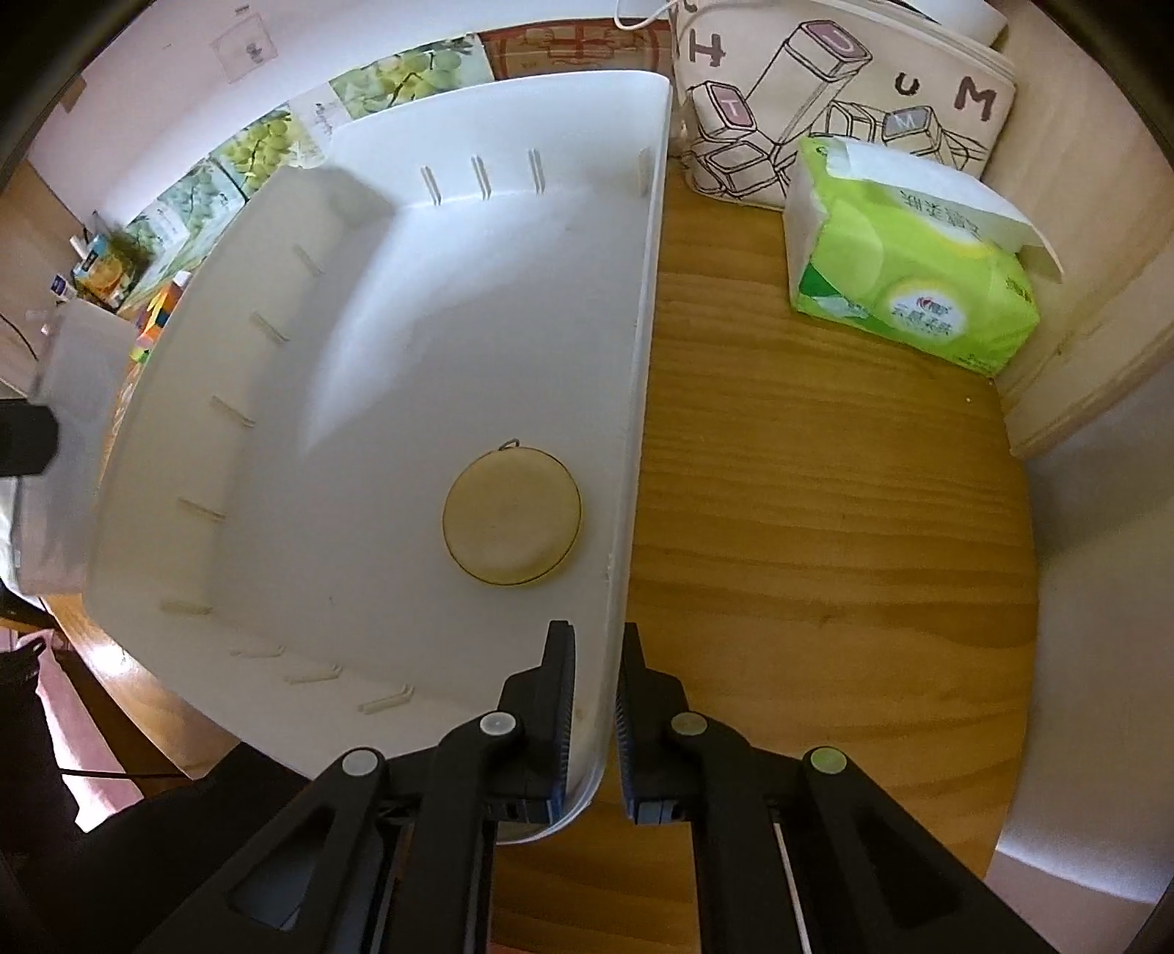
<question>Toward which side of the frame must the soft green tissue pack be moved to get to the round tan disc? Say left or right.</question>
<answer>left</answer>
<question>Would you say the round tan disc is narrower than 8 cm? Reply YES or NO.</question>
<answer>YES</answer>
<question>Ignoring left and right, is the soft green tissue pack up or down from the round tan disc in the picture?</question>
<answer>up</answer>
